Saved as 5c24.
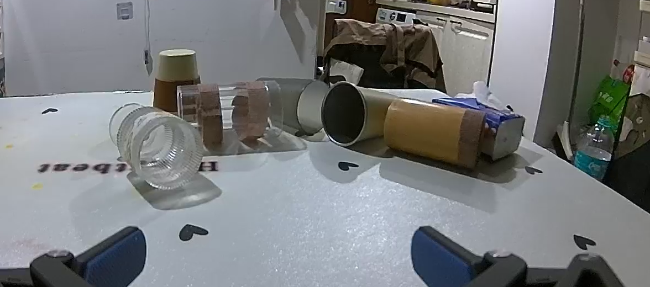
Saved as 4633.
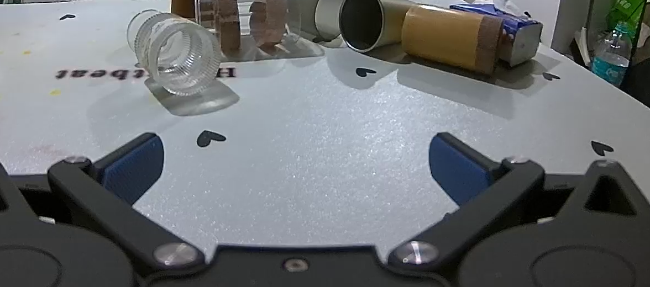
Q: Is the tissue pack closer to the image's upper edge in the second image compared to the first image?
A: yes
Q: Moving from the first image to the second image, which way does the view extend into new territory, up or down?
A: down
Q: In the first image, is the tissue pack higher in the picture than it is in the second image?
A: no
